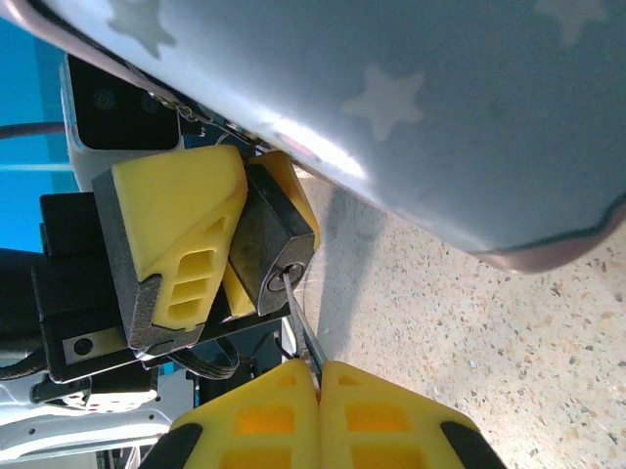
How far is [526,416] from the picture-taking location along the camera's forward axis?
140 millimetres

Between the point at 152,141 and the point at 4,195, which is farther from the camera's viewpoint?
the point at 4,195

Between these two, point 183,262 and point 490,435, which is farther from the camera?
point 490,435

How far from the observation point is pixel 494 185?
0.143 feet

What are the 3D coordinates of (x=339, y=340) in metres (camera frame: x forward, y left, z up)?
(0.381, -0.025, -0.102)

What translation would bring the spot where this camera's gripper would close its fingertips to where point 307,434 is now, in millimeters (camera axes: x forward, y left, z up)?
(-32, 2, 3)

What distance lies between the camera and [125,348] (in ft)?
0.473

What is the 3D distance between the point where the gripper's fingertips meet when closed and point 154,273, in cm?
5.0

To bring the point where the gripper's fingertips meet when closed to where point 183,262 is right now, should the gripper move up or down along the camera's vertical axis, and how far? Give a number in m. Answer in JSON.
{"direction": "up", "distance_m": 0.028}

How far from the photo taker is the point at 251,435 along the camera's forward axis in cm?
6.0

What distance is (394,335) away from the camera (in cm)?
25.4

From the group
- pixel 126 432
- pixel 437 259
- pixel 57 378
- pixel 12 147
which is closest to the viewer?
pixel 57 378

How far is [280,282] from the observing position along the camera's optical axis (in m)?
0.104

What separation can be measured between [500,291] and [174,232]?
0.412 ft

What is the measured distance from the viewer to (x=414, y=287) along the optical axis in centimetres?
22.6

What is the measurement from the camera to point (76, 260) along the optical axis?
0.141 m

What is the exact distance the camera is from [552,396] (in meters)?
0.129

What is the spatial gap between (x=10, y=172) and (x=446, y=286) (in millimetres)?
746

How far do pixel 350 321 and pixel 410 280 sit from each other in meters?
0.130

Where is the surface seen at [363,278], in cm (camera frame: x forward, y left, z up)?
(30.9, -3.9, -3.3)

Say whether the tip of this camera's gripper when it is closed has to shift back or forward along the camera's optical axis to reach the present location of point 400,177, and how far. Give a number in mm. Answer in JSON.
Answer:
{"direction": "back", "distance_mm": 47}

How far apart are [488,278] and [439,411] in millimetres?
107

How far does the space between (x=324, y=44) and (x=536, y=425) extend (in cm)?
15.2

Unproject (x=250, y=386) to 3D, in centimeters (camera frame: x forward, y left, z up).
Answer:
(7.7, 1.3, -3.0)

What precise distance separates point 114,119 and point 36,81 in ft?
2.082

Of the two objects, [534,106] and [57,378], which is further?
[57,378]

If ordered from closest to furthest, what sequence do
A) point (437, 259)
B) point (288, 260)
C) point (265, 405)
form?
point (265, 405) → point (288, 260) → point (437, 259)
